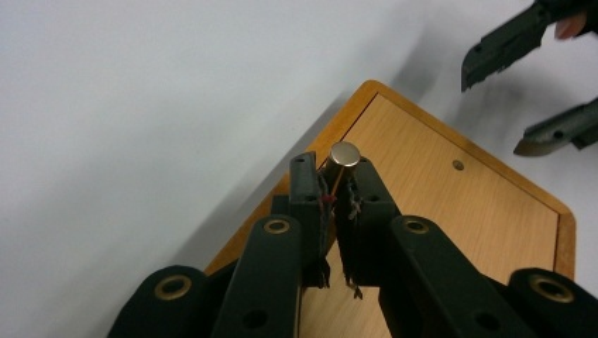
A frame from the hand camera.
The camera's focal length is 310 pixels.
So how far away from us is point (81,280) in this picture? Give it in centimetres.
about 9.7cm

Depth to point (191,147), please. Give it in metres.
about 0.131m

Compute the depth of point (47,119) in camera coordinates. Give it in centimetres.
about 11.8cm

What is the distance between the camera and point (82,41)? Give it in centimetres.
about 14.0cm

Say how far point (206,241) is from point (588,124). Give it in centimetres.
about 15.0cm

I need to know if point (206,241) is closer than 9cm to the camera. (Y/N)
N

